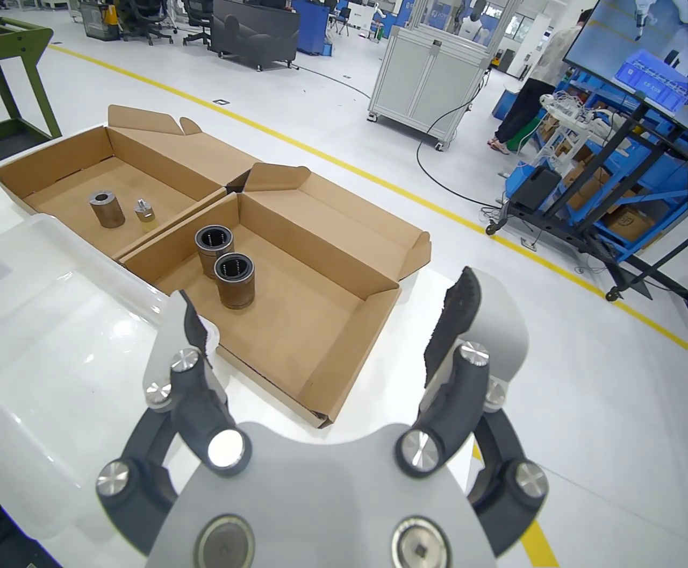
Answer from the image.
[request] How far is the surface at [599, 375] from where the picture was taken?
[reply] It's 48.8 in away.
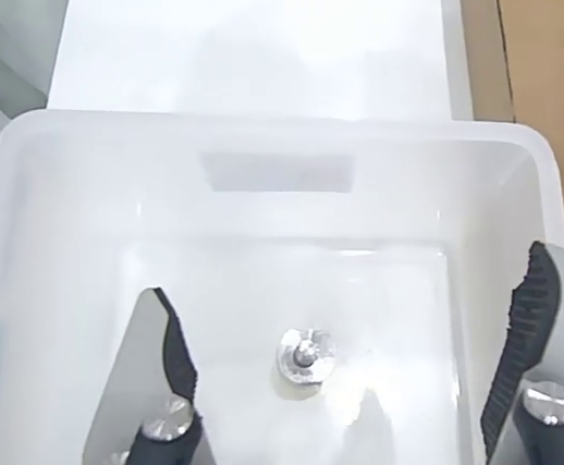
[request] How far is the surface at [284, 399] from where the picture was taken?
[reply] It's 9.8 in away.
